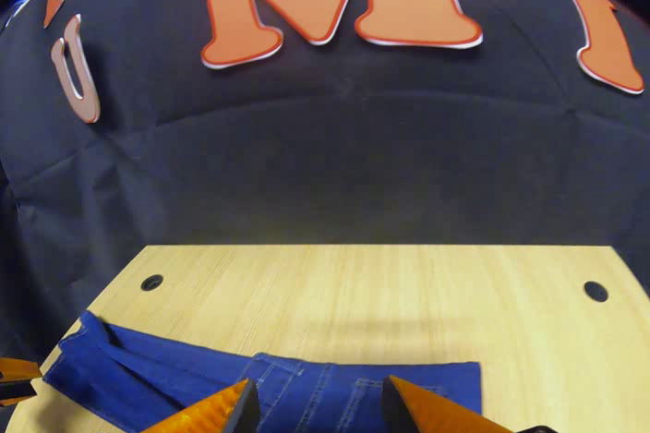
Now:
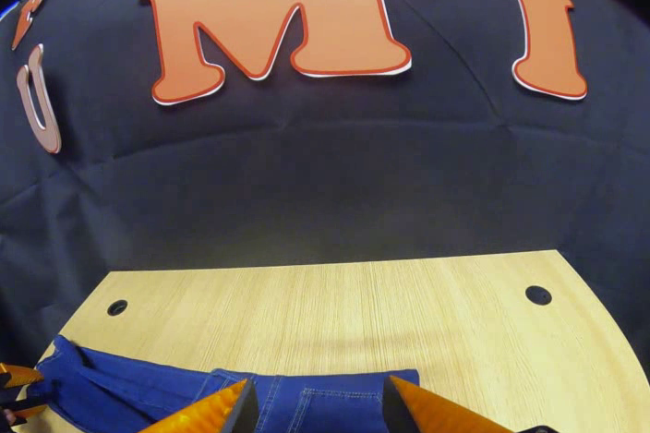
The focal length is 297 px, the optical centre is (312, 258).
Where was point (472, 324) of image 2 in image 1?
[530, 317]
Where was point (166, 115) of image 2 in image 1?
[216, 79]
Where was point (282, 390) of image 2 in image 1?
[332, 380]
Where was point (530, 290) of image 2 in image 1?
[588, 285]
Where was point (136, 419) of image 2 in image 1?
[162, 405]
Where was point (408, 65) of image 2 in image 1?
[479, 40]
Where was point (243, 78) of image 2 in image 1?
[302, 42]
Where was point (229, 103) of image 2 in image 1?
[286, 68]
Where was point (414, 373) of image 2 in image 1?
[475, 365]
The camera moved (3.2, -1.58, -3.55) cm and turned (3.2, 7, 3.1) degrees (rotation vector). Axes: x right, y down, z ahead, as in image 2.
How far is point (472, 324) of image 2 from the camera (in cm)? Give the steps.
In image 1: (530, 317)
Lens distortion: too large to triangulate
Estimated depth ≈ 41.8 cm
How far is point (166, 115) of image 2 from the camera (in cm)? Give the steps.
In image 1: (216, 79)
Lens distortion: too large to triangulate
Estimated depth ≈ 39.5 cm
